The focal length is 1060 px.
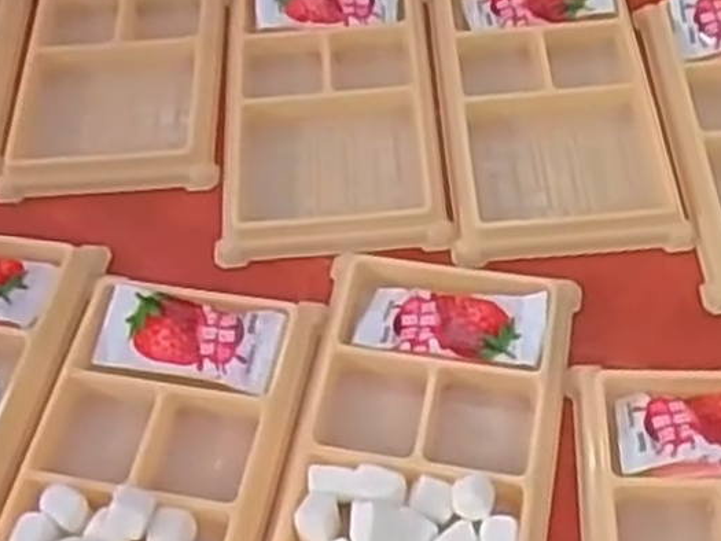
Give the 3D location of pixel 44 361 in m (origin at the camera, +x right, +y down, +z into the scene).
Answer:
(-0.100, 0.029, 0.338)

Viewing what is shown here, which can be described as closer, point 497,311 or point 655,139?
point 497,311

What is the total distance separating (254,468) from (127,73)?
0.17 meters

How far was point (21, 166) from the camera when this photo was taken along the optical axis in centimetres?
38.1

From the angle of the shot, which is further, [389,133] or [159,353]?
[389,133]

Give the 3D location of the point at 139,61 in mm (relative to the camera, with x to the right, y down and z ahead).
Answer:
(-85, -81, 410)

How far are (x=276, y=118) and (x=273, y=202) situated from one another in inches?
1.35

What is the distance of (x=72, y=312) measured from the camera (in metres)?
0.35

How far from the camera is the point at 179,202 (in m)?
0.38

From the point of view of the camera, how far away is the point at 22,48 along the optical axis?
0.41 m

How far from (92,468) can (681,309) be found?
7.59 inches

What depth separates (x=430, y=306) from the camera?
334mm

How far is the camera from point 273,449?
317 mm

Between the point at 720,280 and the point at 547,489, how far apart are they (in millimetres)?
91

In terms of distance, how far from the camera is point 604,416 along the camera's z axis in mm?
312

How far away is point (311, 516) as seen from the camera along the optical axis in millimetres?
300

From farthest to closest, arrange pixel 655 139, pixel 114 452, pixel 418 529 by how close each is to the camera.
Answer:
pixel 655 139, pixel 114 452, pixel 418 529

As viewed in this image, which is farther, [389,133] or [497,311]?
[389,133]

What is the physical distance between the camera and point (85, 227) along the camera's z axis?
1.223 ft

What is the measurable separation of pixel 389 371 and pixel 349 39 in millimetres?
146

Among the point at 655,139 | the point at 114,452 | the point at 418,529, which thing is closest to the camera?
the point at 418,529

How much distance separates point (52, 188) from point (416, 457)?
0.552 feet

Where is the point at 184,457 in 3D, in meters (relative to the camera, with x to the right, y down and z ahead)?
(-0.053, 0.056, 0.321)
